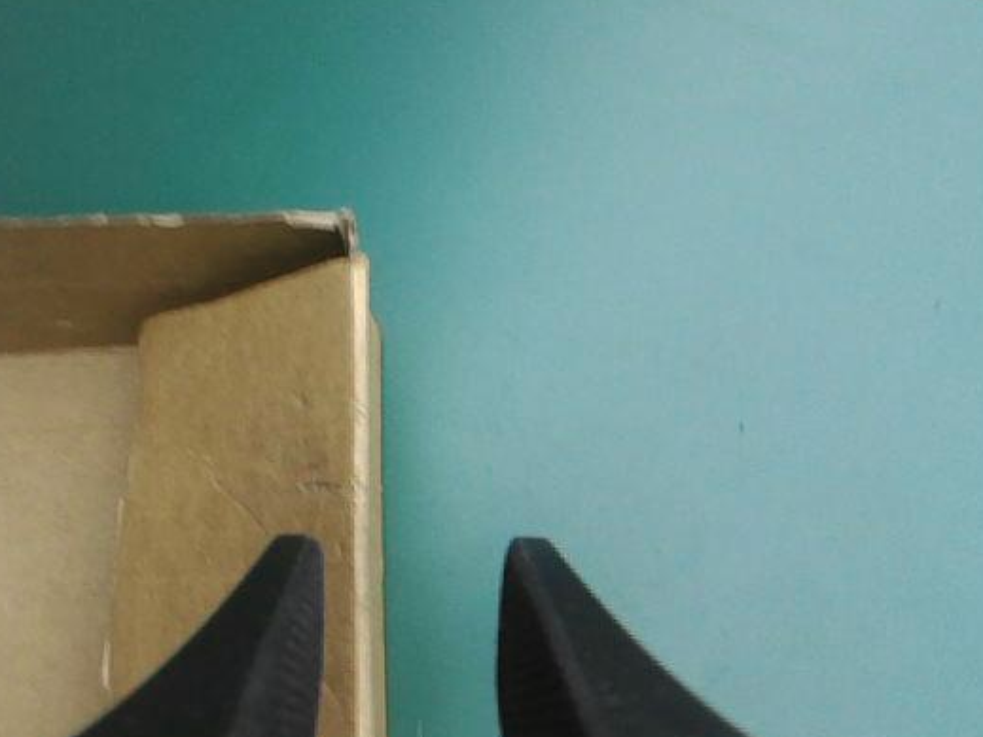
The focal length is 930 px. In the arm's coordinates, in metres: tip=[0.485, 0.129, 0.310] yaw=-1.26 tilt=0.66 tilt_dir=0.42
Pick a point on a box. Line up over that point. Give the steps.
Box: pixel (67, 421)
Going straight down, the gripper lands at: (447, 627)
Error right in the image ≈ -0.146 m
Error up in the image ≈ 0.072 m
Image right, in the arm's axes = (cos(yaw), sin(yaw)) = (cos(-1.26), sin(-1.26)) = (0.306, -0.952)
Image up, in the arm's axes = (-sin(yaw), cos(yaw)) = (0.952, 0.306)
Move = error right × image right + error up × image up = -0.146 × (0.306, -0.952) + 0.072 × (0.952, 0.306) = (0.024, 0.161) m
Target = tip + move = (0.485, 0.129) + (0.024, 0.161) = (0.509, 0.290) m
Length of the move = √(0.024² + 0.161²) = 0.163 m
Lined up before the move (within 0.02 m)? 0.163 ≥ 0.02, so no
